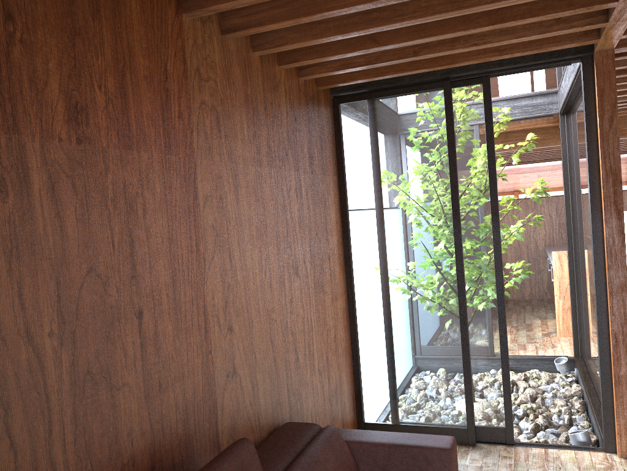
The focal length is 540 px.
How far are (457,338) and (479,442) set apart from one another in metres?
0.68

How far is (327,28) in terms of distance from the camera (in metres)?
2.41

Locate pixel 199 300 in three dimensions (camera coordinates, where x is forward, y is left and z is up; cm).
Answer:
(200, 45, -23)

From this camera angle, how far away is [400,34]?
101 inches

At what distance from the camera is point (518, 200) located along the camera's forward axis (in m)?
8.30

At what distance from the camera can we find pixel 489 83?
3.28m

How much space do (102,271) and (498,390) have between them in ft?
8.73

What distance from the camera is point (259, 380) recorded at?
240 cm

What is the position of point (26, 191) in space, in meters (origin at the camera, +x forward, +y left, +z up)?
(1.33, 0.73, 0.12)

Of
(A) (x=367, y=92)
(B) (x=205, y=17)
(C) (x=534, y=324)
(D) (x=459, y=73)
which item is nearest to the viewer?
(B) (x=205, y=17)

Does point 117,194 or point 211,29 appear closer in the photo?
point 117,194

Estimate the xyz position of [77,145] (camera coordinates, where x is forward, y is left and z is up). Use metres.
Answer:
(1.49, 0.67, 0.26)

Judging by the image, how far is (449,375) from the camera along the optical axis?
3441mm

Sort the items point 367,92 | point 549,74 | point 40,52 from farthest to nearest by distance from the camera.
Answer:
point 549,74 → point 367,92 → point 40,52

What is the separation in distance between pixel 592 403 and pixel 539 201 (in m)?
1.52

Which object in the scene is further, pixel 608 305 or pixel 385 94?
pixel 385 94

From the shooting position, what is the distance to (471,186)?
3366 mm

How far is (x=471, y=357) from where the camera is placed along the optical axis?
3433 millimetres

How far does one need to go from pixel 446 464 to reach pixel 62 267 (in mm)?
1752

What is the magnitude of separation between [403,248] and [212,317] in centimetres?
171

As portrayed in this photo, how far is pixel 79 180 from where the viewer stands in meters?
1.49

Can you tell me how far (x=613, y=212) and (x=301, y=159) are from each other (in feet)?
5.79

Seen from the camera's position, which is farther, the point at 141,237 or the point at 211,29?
the point at 211,29
